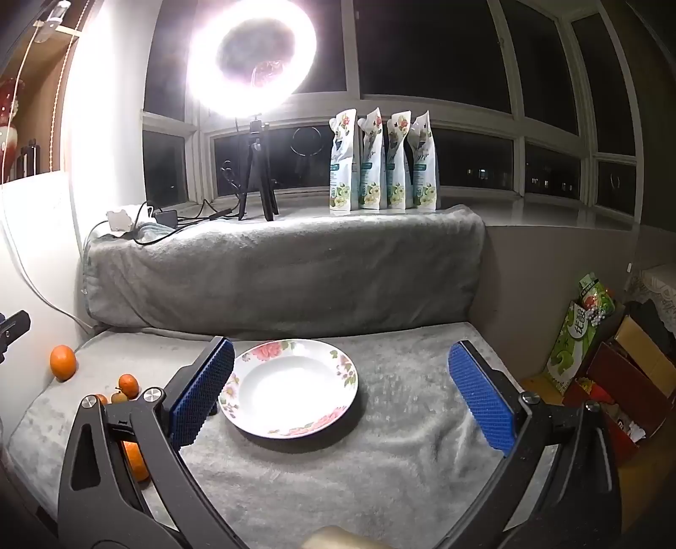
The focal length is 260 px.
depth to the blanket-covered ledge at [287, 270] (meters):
0.397
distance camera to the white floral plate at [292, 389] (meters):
0.317
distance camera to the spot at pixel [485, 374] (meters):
0.078
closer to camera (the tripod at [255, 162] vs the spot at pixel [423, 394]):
spot at pixel [423, 394]
